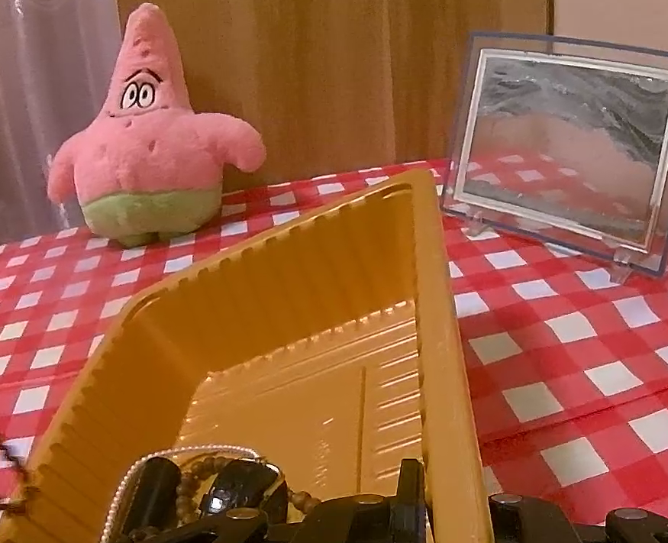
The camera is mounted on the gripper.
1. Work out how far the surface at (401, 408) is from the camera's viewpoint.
It's about 23.0 cm away.
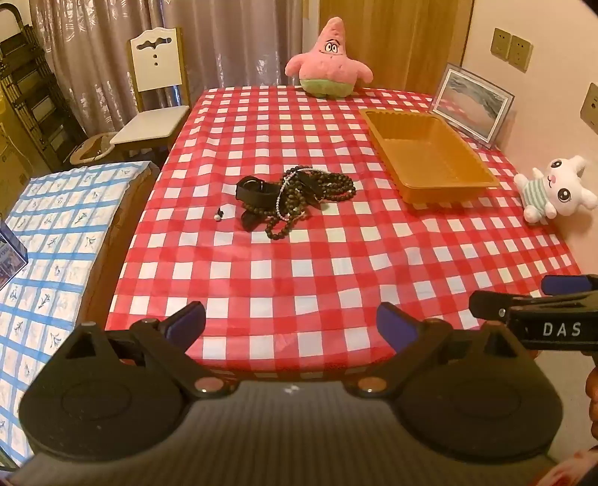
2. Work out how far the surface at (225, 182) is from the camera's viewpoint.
It's about 47.5 cm away.
